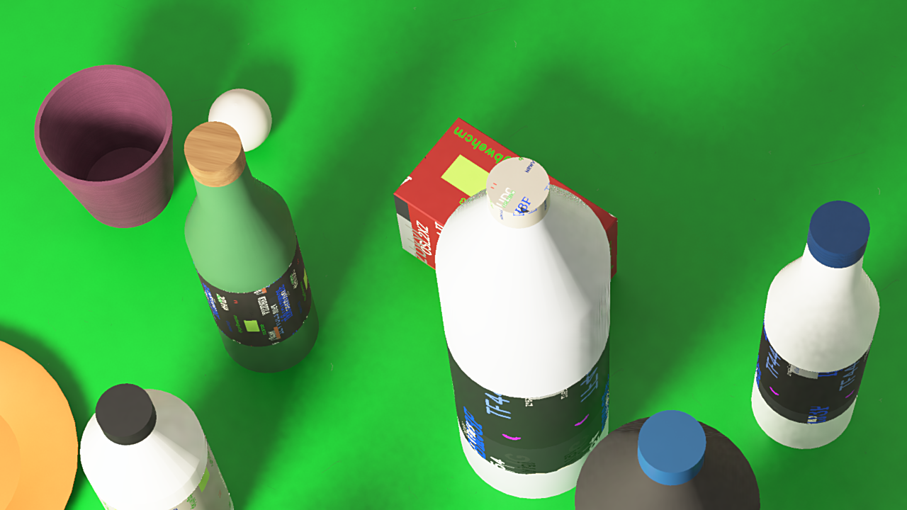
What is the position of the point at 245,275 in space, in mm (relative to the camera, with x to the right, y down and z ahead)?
(-115, 12, 1252)

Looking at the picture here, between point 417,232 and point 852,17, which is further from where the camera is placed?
point 852,17

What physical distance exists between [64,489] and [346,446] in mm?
167

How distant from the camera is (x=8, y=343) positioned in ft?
4.568

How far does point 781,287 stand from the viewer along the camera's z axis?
120.8 centimetres

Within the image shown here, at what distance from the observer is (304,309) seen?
4.374 feet

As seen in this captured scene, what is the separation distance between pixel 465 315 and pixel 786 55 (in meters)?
0.416

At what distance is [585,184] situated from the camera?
4.653 feet

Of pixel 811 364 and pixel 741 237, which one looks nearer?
pixel 811 364

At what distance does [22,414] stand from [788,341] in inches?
18.29

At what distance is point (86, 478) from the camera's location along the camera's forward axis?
1351mm

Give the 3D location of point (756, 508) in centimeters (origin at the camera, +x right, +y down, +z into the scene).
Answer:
(14.3, 12.0, 107.2)

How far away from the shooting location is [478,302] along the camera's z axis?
111.6 centimetres

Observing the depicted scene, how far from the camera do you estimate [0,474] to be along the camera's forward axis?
1.351 metres

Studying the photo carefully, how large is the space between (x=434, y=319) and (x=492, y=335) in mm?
261

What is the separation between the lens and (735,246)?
4.572ft

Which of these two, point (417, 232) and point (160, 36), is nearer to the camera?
point (417, 232)
